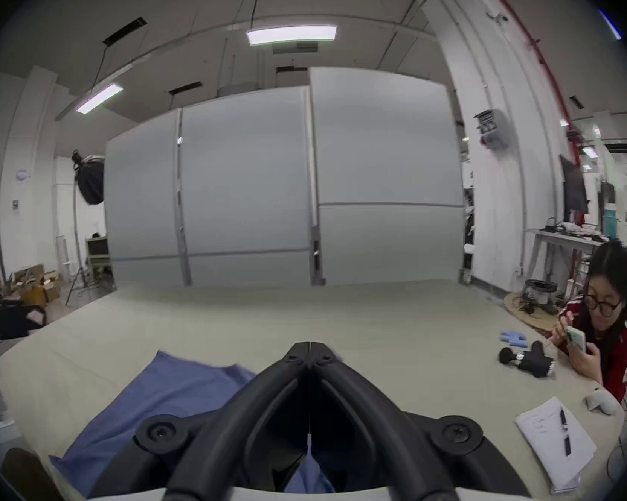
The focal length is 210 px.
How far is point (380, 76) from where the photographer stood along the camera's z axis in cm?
128.1

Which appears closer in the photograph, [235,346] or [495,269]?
[235,346]

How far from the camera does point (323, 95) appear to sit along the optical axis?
51.25 inches

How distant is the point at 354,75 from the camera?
4.194 ft

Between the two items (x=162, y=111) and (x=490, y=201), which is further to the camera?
(x=162, y=111)

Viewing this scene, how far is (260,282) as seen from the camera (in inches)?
59.79

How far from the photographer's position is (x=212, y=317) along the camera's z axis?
2.426ft

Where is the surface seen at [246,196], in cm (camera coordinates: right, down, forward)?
(-46.2, -38.1, 141.9)

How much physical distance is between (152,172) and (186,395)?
1731 mm

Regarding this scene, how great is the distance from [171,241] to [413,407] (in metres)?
1.777

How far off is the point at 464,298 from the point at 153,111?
9.894 m

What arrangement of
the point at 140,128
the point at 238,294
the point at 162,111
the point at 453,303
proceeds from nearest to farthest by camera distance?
the point at 453,303 → the point at 238,294 → the point at 140,128 → the point at 162,111

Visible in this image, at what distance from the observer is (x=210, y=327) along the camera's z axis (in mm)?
664

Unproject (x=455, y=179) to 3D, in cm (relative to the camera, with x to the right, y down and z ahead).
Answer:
(113.6, -57.7, 141.6)

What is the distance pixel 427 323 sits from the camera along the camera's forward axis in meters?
0.639

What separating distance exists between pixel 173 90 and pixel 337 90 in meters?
7.239

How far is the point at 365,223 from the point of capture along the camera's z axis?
144.9 cm

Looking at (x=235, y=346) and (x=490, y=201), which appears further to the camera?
(x=490, y=201)

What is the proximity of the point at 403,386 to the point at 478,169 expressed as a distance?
8.017ft

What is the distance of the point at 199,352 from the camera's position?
51.9 cm

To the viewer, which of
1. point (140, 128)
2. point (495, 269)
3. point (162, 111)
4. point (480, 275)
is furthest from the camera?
point (162, 111)

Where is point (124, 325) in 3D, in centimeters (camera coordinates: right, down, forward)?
(-75.1, 29.3, 59.8)

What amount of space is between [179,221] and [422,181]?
1.855 metres
